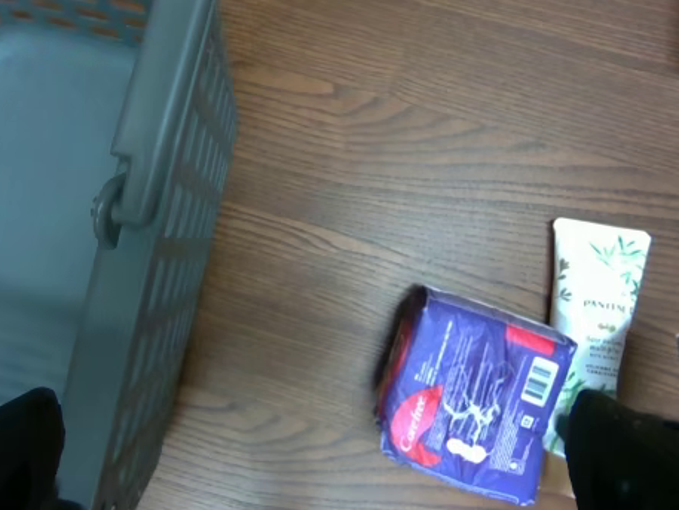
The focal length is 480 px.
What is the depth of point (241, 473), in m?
0.411
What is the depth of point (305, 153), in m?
0.417
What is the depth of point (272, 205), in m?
0.417
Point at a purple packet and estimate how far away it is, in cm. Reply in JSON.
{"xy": [474, 400], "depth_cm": 34.7}
